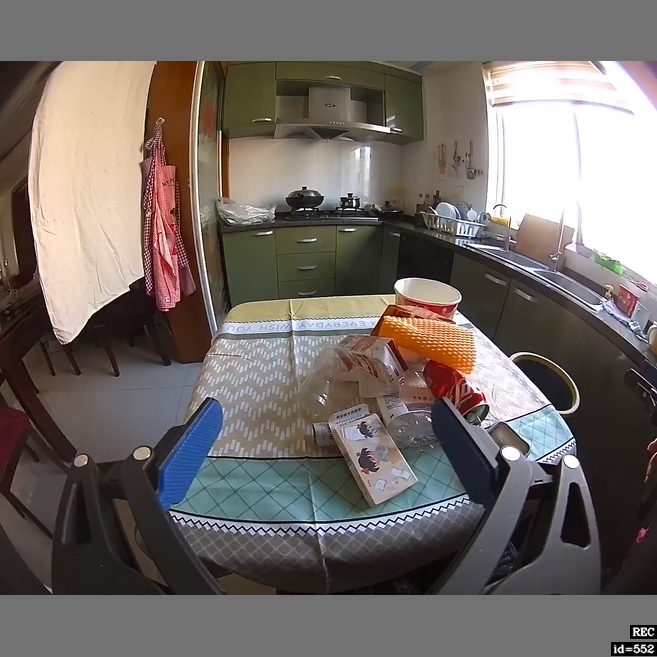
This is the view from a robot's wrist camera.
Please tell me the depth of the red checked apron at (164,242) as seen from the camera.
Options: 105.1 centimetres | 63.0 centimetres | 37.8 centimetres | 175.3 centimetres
105.1 centimetres
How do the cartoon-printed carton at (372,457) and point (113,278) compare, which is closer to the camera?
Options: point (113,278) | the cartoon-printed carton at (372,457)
the cartoon-printed carton at (372,457)
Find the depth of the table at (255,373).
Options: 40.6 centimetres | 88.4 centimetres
40.6 centimetres
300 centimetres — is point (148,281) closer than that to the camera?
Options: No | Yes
Yes
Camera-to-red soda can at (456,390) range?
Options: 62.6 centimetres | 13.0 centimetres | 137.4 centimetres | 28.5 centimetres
28.5 centimetres
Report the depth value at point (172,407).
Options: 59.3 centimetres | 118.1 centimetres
118.1 centimetres
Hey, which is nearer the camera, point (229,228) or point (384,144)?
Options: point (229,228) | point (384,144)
point (229,228)
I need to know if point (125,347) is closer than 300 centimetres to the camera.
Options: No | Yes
Yes
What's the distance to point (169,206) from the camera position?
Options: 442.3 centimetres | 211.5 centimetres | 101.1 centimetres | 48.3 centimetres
101.1 centimetres
